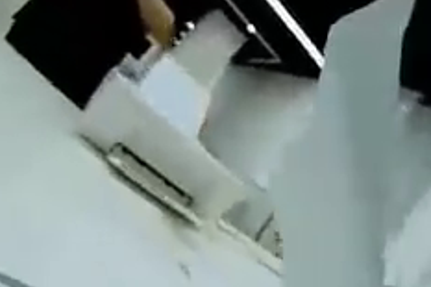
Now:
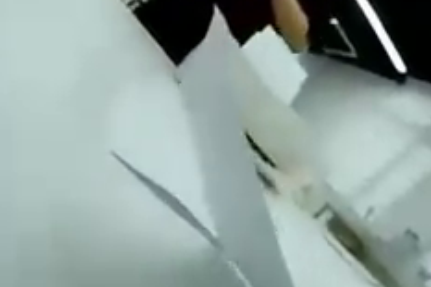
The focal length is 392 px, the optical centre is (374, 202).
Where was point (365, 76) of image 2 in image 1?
[290, 82]
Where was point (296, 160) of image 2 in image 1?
[211, 190]
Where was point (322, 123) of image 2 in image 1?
[255, 135]
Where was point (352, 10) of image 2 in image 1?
[266, 14]
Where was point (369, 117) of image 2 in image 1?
[299, 122]
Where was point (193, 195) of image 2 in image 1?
[67, 276]
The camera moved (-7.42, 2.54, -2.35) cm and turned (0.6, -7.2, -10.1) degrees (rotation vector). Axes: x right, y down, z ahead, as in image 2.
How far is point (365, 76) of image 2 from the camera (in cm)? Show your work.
In image 1: (290, 82)
Lens distortion: too large to triangulate
Depth by eye ≈ 541.0 cm
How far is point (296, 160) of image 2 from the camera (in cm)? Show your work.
In image 1: (211, 190)
Lens distortion: too large to triangulate
Depth by eye ≈ 92.3 cm
